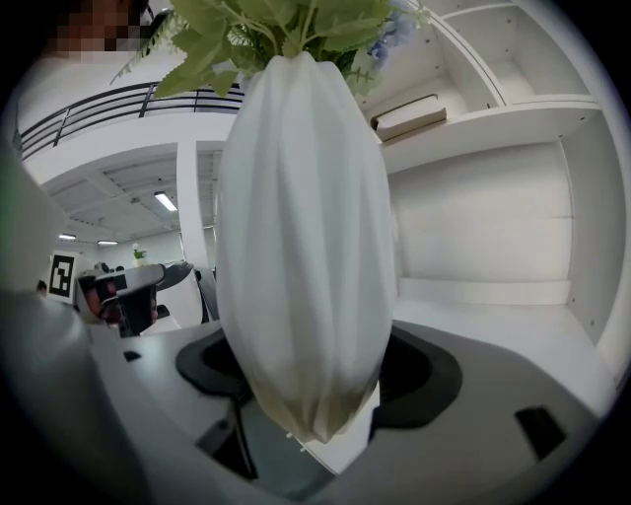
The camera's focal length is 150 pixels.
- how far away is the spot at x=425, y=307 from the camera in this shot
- Maybe 42.1cm.
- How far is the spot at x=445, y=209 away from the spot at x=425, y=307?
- Just about 34.5cm.
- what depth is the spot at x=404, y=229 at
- It's roughly 53.7cm from the lens.
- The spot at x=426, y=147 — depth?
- Close to 28.6cm.
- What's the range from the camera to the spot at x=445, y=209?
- About 41.2cm.
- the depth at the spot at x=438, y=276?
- Close to 45.9cm.
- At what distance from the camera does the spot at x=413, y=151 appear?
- Depth: 31.2cm.
